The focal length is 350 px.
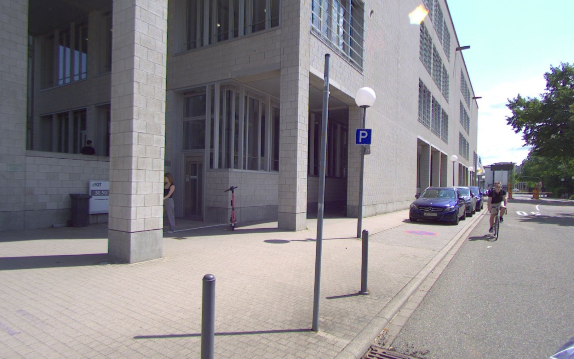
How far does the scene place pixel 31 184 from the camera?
9.27m

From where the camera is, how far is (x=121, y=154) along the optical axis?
19.2 feet

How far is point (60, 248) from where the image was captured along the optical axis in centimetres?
637

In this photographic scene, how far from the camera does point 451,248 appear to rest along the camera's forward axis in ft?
27.9

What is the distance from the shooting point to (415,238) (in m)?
9.62

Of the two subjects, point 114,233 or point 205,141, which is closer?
point 114,233

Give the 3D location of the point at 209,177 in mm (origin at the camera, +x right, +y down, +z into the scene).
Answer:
(-2700, -51, 12142)

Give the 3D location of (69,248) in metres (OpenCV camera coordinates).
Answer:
(-4.08, 1.23, 6.48)

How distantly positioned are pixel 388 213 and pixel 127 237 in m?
14.2

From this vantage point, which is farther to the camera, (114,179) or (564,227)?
(564,227)

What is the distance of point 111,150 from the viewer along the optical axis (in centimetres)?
601

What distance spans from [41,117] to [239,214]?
14317 millimetres

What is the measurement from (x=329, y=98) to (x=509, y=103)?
5322cm

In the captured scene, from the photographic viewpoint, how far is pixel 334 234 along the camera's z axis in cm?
986

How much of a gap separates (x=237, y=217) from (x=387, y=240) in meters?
5.16

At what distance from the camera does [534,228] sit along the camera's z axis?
1299 cm

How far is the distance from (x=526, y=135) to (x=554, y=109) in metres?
11.2

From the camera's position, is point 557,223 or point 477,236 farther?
point 557,223

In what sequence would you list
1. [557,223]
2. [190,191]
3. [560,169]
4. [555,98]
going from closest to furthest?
[190,191], [557,223], [555,98], [560,169]

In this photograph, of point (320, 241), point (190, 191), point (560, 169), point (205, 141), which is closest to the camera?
point (320, 241)

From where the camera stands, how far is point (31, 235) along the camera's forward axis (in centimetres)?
793

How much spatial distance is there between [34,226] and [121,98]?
589cm

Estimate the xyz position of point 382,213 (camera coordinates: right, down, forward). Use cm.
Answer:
(471, 161, 1750)
